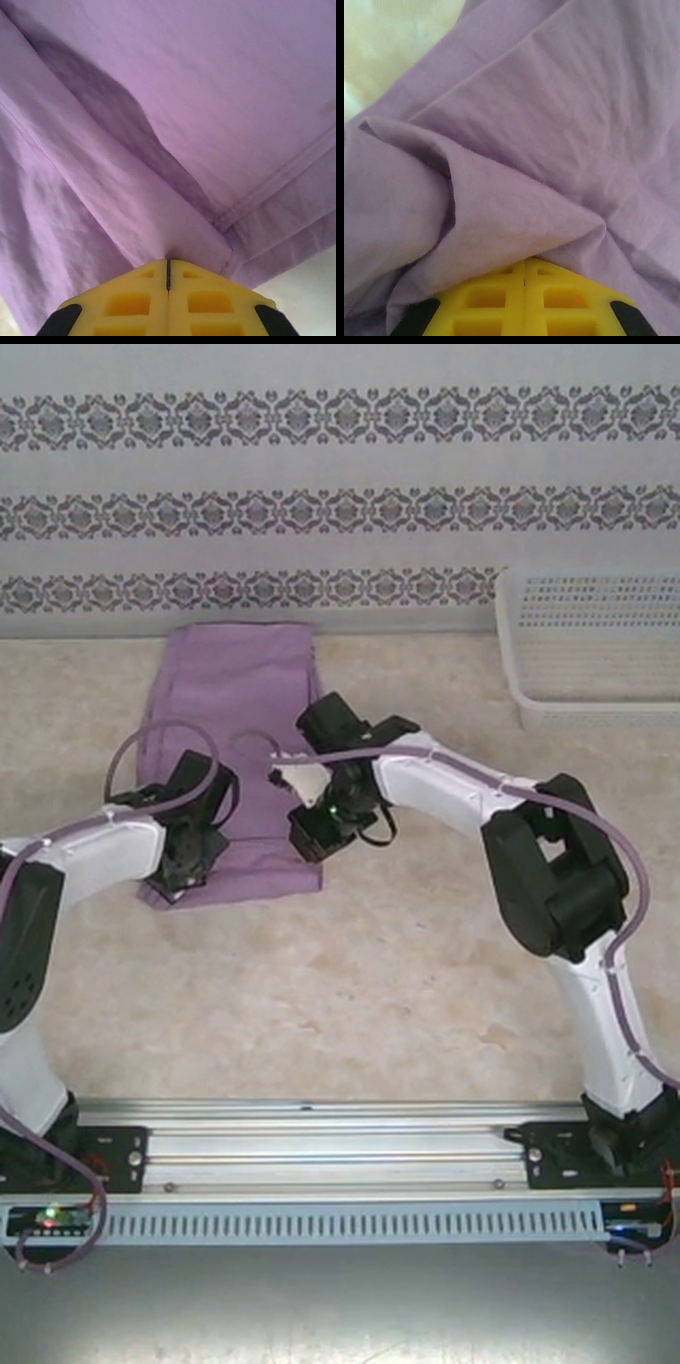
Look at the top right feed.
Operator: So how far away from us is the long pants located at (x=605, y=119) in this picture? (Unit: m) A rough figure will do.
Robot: 0.10 metres
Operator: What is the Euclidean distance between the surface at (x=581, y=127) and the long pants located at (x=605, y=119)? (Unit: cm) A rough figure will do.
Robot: 1 centimetre
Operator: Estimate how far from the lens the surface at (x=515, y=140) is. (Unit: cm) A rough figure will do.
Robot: 9 centimetres
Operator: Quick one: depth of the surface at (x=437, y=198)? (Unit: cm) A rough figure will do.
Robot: 7 centimetres
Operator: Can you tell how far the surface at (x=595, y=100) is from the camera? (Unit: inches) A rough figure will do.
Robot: 4 inches
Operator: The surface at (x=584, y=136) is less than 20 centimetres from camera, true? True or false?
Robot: true
